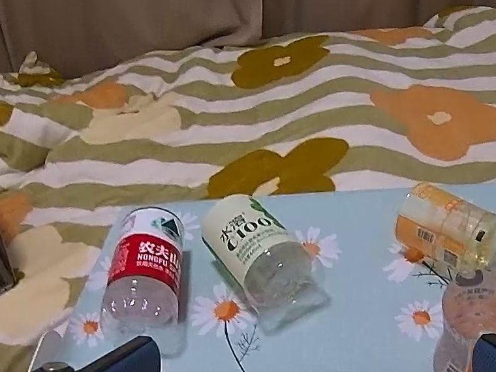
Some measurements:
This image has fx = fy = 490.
Someone faces the lens and wants the yellow cup at <450, 228>. Starting from the red-label cup at <147, 277>, which way should they reach, their left or right?
Left.
After a quarter turn to the left, which edge would the orange cup at <491, 303> be closer to, the bottom or top?
Top.
Which of the green-label cup at <264, 254> or the yellow cup at <450, 228> could be slid left, as the camera sees it, without getting any closer to the other?
The green-label cup.
Slicing the image top to bottom at a point between the red-label cup at <147, 277> and the green-label cup at <264, 254>, would the red-label cup at <147, 277> be in the left or right half?
Left.
Right or left: which direction should I push the orange cup at <491, 303> to close its gap with the photo's centre line?
Left.
